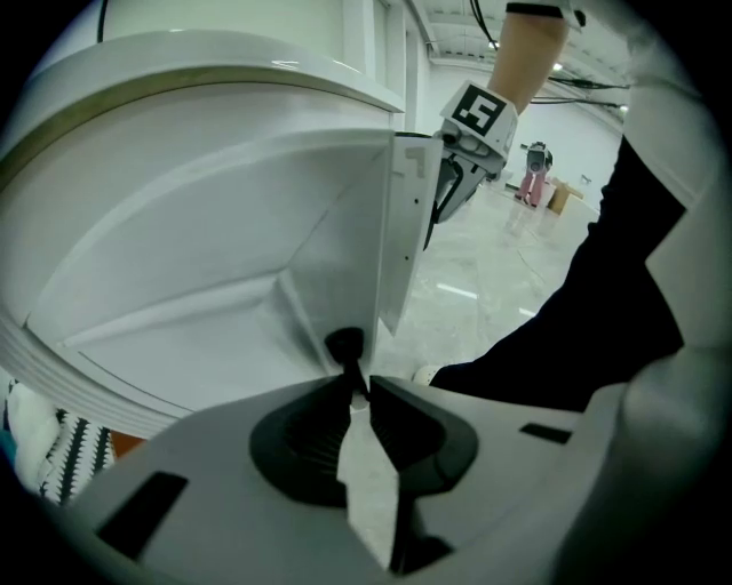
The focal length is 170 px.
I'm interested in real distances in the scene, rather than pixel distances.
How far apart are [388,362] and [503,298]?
2.515 feet

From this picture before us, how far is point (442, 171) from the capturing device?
21.1cm

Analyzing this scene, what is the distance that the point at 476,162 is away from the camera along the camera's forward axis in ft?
0.52

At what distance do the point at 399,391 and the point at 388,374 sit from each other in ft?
1.99

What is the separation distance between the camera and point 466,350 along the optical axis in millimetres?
676

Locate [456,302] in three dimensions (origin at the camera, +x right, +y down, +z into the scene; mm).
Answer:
(471, 46, 813)

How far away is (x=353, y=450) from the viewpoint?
0.44m

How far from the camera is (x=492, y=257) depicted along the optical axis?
40.09 inches

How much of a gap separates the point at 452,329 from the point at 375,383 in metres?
0.76

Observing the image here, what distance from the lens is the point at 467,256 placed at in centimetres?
100.5

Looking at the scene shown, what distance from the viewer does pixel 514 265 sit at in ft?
3.26

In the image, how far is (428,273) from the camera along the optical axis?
2.984ft

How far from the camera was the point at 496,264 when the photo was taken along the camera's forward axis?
3.235ft

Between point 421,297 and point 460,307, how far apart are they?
0.21 m

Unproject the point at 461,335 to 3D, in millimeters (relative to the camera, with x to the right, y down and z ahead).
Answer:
(445, 193, 715)

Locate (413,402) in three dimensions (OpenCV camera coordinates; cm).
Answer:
(2.3, 5.0, 7.0)
